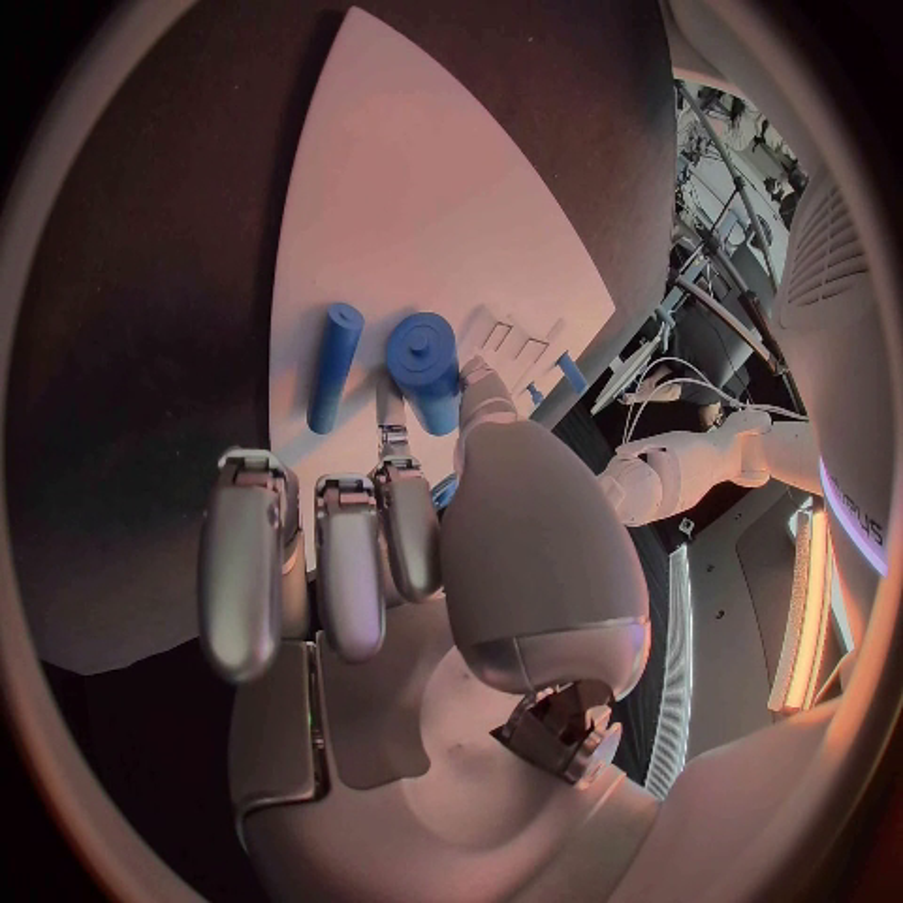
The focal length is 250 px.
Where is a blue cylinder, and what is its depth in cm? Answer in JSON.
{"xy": [343, 328], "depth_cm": 7.8}
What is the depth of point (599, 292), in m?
0.22
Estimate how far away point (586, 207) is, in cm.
12.1
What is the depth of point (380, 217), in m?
0.07
